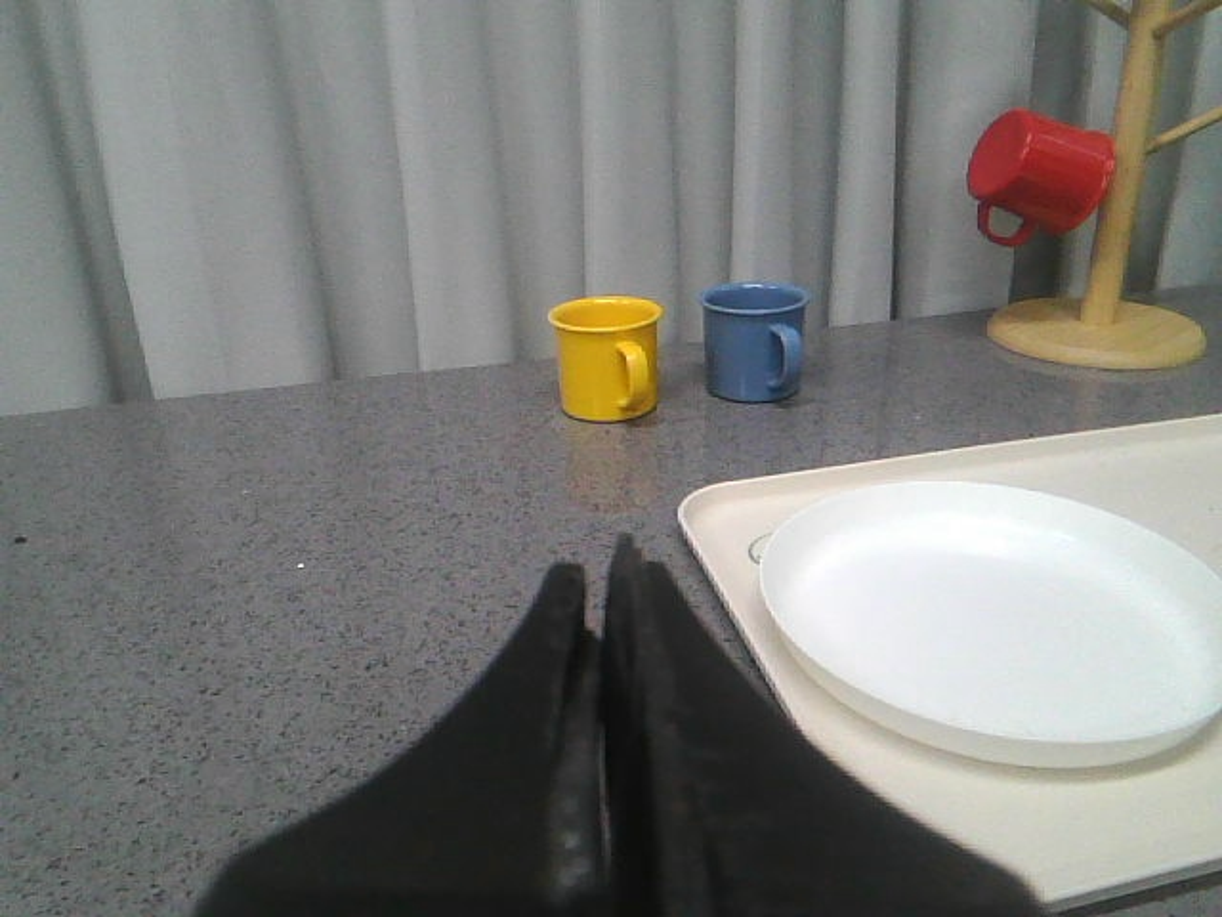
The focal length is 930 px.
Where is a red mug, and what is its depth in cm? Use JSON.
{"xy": [1037, 167], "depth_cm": 65.7}
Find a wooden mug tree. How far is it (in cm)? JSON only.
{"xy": [1100, 329], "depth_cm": 73.0}
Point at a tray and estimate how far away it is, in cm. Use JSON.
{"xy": [1100, 831], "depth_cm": 29.7}
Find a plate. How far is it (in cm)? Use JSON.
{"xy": [1012, 625], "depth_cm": 39.5}
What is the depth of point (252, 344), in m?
0.71
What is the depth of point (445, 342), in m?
0.75
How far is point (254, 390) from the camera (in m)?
0.73
